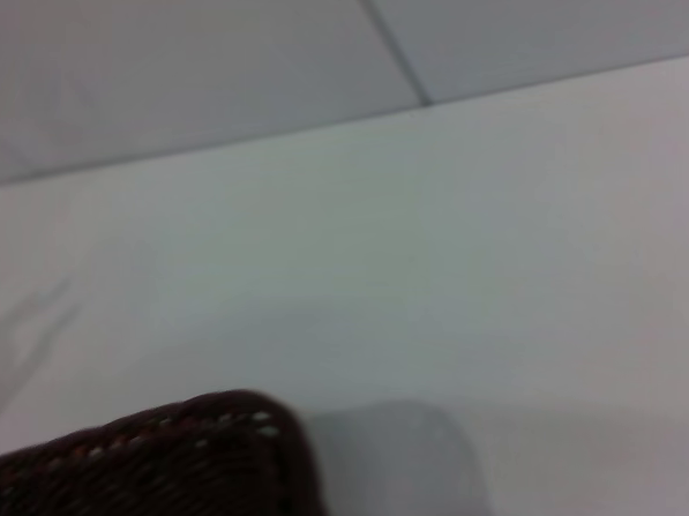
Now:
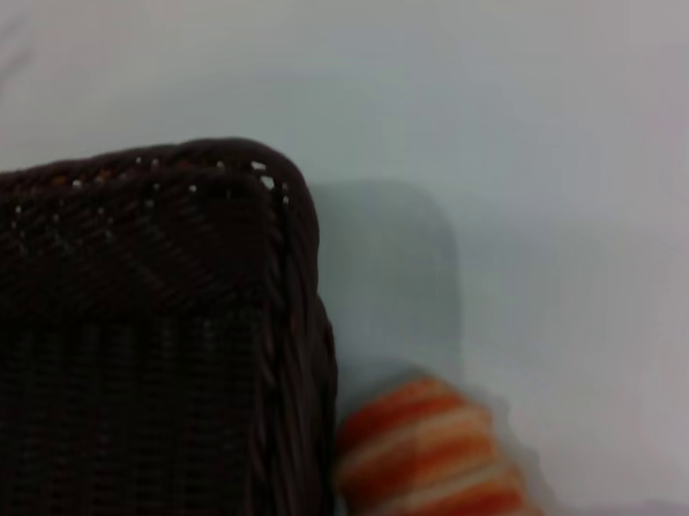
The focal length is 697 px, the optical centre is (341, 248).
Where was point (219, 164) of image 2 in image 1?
[224, 418]
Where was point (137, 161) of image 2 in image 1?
[149, 422]
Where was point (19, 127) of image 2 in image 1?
[61, 386]
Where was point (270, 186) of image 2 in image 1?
[273, 435]
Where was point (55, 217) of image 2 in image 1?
[78, 486]
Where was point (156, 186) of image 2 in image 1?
[165, 447]
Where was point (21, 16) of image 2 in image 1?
[66, 281]
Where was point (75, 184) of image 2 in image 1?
[94, 452]
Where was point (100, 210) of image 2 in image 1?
[118, 476]
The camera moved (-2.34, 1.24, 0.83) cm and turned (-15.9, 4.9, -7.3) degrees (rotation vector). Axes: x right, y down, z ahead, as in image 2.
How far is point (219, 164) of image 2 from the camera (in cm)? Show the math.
Match in image 1: (224, 418)
Lens distortion: small
Corrected for the turn = (224, 418) rotated by (15.9, -4.9, 7.3) degrees = (157, 203)
Shift in x = 157 - 219 = -62 px
Pixels from centre = 157 - 341 = -184 px
Depth = (focal length * move right - pixels from centre * move ahead) / shift = (697 * (-2.34) - (-184) * 0.83) / (-62) = (-1630.98 - (-152.72)) / (-62) = -1478.26 / (-62) = 23.8 cm
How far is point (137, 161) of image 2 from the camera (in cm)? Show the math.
Match in image 1: (149, 422)
Lens distortion: small
Corrected for the turn = (149, 422) rotated by (15.9, -4.9, 7.3) degrees = (80, 198)
Shift in x = 80 - 137 = -57 px
Pixels from centre = 80 - 341 = -261 px
Depth = (focal length * move right - pixels from centre * move ahead) / shift = (697 * (-2.34) - (-261) * 0.83) / (-57) = (-1630.98 - (-216.63)) / (-57) = -1414.35 / (-57) = 24.8 cm
